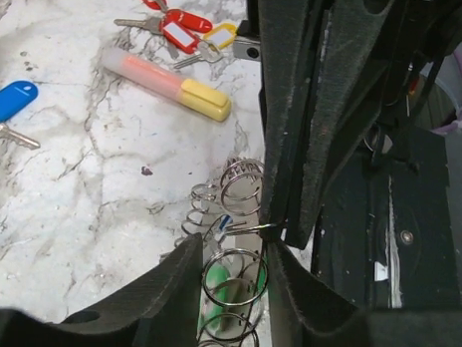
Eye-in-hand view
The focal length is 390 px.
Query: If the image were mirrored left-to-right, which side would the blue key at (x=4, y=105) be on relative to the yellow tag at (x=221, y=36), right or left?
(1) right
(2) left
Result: 1
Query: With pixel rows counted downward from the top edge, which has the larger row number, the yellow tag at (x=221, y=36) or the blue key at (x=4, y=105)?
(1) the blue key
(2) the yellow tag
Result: 1
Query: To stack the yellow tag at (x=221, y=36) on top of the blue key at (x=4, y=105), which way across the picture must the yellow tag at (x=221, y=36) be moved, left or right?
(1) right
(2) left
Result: 2
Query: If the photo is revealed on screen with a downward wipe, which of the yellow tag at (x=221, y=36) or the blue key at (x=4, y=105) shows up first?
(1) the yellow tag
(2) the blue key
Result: 1
